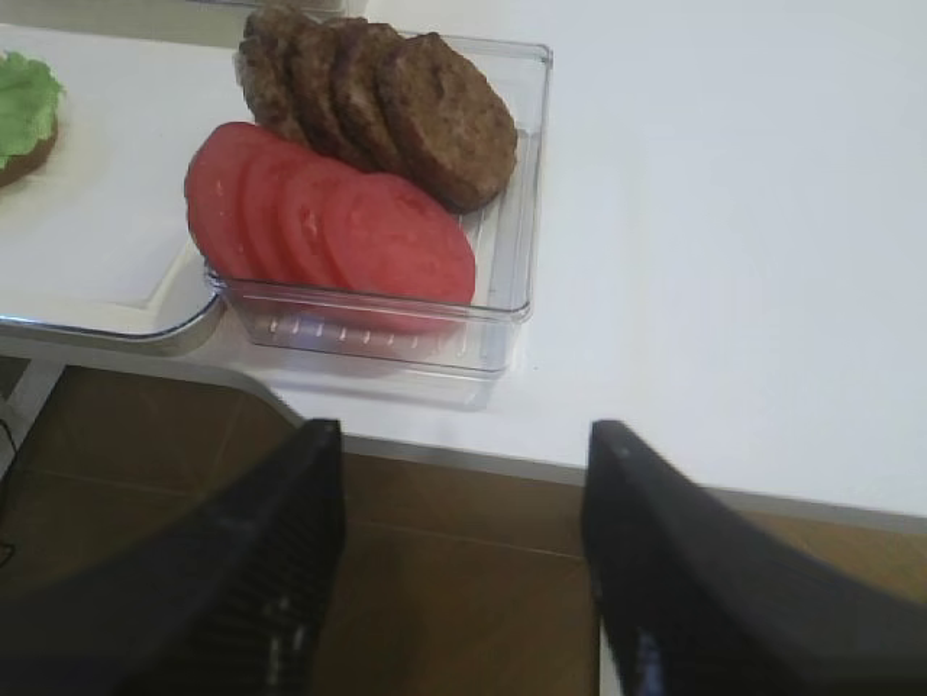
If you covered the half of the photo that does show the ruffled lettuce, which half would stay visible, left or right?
Right.
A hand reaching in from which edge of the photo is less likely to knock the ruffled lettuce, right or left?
Right.
